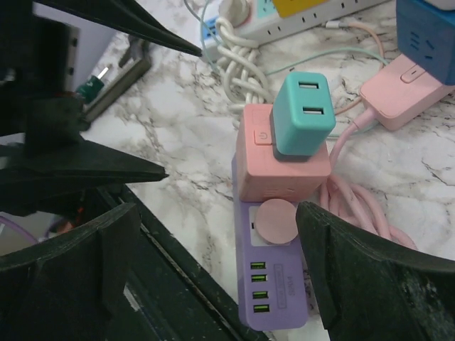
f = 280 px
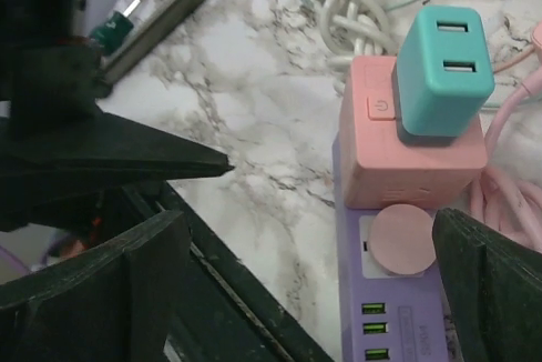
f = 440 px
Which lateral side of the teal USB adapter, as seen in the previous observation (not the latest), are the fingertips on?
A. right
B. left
B.
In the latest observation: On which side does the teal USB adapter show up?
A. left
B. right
B.
